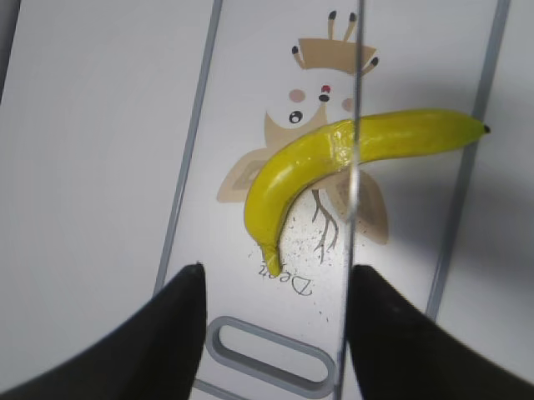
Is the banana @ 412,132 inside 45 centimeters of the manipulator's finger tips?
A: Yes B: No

A: Yes

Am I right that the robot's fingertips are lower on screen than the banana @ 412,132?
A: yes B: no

A: yes

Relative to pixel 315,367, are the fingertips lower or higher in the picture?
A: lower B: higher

B: higher

